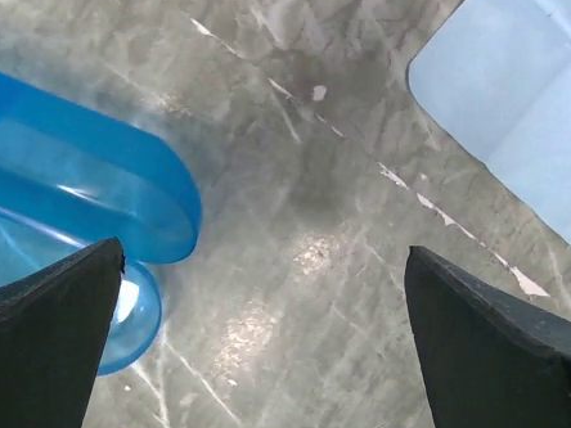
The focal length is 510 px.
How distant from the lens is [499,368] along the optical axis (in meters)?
0.086

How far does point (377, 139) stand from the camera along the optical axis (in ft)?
0.737

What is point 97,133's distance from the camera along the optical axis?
174 millimetres

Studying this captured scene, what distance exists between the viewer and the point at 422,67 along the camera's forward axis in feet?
0.713

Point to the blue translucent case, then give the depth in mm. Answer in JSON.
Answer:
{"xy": [1, 180], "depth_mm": 211}

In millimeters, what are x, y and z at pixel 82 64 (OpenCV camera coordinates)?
(-85, -62, 206)

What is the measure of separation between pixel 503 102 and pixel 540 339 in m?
0.170

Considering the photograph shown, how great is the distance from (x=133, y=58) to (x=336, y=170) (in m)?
0.100

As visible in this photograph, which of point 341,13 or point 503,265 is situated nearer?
point 341,13

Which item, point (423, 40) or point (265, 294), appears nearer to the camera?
point (423, 40)

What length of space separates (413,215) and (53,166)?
16.2 cm

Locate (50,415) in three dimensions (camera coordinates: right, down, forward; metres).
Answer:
(-0.050, 0.043, 0.107)

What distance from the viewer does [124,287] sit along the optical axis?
0.753ft

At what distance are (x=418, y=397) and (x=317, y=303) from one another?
0.074 meters

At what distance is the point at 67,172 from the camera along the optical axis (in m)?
0.216

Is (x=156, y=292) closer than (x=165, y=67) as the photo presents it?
No

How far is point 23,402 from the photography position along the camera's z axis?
95 millimetres

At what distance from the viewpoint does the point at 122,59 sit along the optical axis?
0.681 ft
